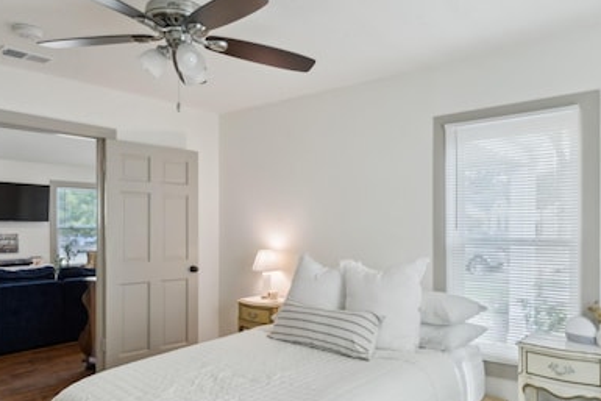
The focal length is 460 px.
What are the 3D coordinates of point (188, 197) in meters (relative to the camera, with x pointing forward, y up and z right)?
(4.74, 0.02, -1.09)

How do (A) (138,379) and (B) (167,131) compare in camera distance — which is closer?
(A) (138,379)

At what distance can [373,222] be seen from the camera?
3.62 meters

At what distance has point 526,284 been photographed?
2826 mm

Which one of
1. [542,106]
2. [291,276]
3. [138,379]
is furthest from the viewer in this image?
[291,276]

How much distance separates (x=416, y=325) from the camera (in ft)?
8.90

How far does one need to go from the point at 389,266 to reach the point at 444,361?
106cm

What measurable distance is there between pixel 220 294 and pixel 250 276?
483 mm

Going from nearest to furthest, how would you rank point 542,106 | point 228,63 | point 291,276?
point 542,106 → point 228,63 → point 291,276

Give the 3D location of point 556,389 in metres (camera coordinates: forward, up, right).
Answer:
(2.32, -1.03, 1.40)

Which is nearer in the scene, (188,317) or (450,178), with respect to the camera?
(450,178)

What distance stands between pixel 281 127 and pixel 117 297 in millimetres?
2099

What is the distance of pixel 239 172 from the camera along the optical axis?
4.81 m

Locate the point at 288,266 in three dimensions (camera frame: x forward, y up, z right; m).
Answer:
(4.26, -0.61, -0.10)

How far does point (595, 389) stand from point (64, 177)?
9194mm

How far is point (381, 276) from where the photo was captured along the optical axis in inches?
112

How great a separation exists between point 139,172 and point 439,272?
2.84 m

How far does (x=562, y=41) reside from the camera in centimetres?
272

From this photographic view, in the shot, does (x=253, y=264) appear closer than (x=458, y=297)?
No

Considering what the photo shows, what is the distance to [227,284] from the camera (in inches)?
193

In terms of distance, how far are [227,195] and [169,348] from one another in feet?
5.27

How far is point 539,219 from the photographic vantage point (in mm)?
2793

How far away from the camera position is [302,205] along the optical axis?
418 cm
